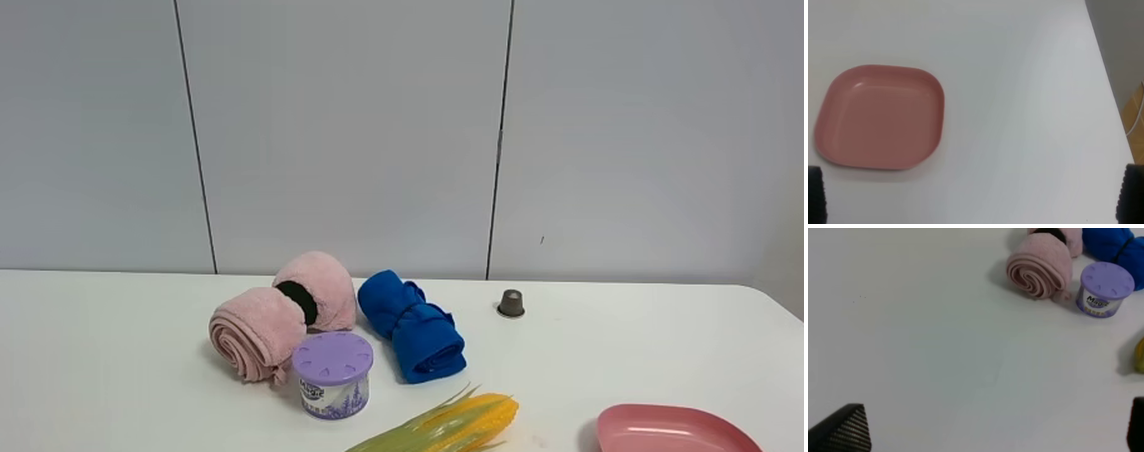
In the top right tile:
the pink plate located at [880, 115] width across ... 5.3 in
